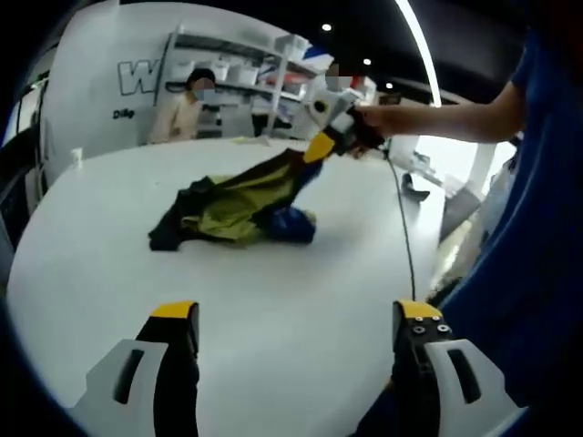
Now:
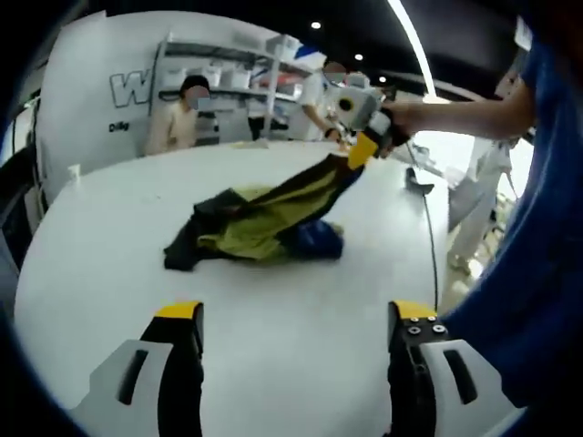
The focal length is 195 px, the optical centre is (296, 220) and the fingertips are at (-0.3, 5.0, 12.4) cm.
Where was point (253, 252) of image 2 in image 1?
[230, 233]
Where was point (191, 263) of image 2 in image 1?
[176, 243]
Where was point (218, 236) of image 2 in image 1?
[198, 217]
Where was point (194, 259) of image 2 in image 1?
[178, 240]
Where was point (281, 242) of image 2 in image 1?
[256, 225]
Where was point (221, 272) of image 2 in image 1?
[203, 253]
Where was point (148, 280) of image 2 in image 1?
[135, 262]
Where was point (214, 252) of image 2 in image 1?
[195, 233]
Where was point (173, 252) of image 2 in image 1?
[158, 235]
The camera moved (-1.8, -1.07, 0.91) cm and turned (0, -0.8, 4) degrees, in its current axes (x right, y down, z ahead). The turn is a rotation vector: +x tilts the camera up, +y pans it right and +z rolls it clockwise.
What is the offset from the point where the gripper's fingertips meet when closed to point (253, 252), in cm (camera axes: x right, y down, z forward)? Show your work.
In image 1: (230, 233)
Lens distortion: too large to triangulate
Depth by eye ~ 27.1 cm
Right of the camera ~ -6.1 cm
Down from the camera ~ 4.6 cm
From the fingertips = (right, down, depth) - fingertips = (-6.1, 4.6, 27.1) - (-0.3, 5.0, 12.4) = (-5.8, -0.4, 14.7) cm
Would the fingertips close on that exact spot? no
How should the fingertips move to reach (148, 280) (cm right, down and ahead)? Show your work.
In image 1: (135, 262)
Lens distortion: too large to triangulate
Depth by eye ~ 20.4 cm
Right of the camera ~ -20.8 cm
Down from the camera ~ 8.5 cm
From the fingertips = (right, down, depth) - fingertips = (-20.8, 8.5, 20.4) - (-0.3, 5.0, 12.4) = (-20.5, 3.5, 8.0) cm
Would the fingertips close on that exact spot? no
